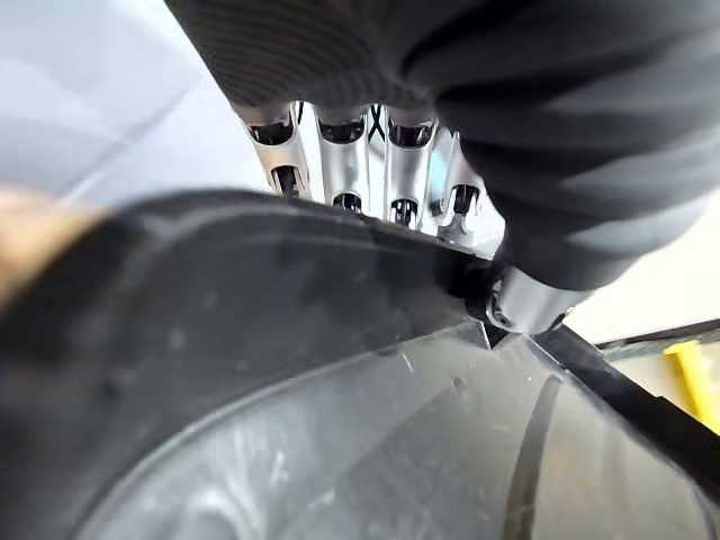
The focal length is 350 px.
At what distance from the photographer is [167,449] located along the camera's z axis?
8.5 centimetres

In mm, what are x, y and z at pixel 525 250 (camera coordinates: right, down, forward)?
(35, -9, 78)

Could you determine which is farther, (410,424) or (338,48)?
(410,424)

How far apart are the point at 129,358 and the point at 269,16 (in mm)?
75

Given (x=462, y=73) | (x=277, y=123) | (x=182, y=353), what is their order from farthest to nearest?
(x=277, y=123) > (x=182, y=353) > (x=462, y=73)

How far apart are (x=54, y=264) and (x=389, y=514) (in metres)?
0.103

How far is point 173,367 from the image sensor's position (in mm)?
82

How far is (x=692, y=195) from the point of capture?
0.214 feet

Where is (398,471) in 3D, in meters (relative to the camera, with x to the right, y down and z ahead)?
(0.010, 0.058, 0.113)

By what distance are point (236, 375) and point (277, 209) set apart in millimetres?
49

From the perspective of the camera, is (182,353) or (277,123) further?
(277,123)

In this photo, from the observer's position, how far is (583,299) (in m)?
0.102

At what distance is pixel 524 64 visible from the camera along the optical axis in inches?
2.18

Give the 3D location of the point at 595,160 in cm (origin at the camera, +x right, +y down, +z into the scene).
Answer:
(4.0, -2.3, 6.3)

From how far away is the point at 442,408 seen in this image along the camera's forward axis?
0.463 ft

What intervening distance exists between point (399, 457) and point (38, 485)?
90 mm

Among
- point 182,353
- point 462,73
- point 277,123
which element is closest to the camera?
point 462,73

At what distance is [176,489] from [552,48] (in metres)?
0.115

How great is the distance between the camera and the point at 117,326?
0.229 feet

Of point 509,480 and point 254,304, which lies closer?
point 254,304

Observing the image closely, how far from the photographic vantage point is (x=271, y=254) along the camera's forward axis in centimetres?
8.4

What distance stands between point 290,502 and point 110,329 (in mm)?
64

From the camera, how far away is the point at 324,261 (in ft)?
0.297
